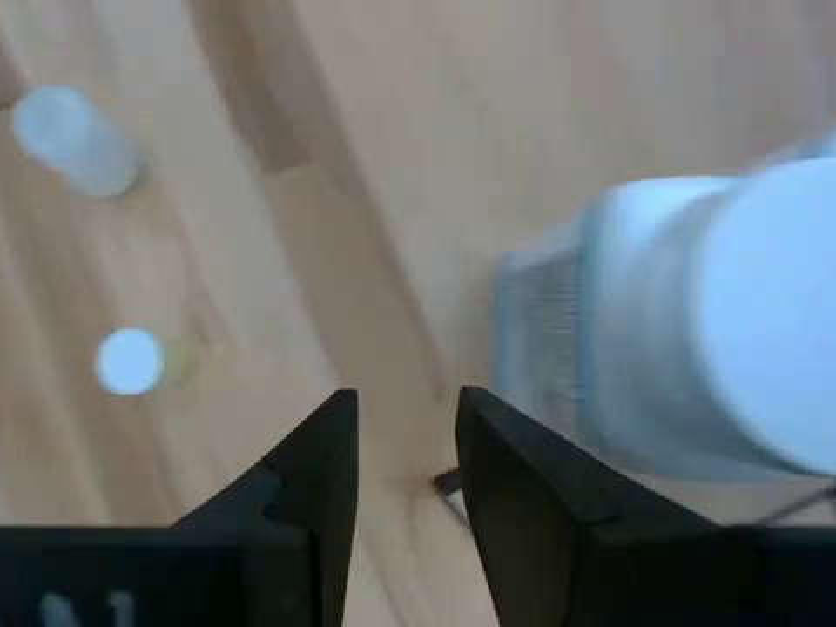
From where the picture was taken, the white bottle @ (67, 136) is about 23.4 cm away.
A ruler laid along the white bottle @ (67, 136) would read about 5.9 cm.
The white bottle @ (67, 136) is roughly 3.3 cm across.
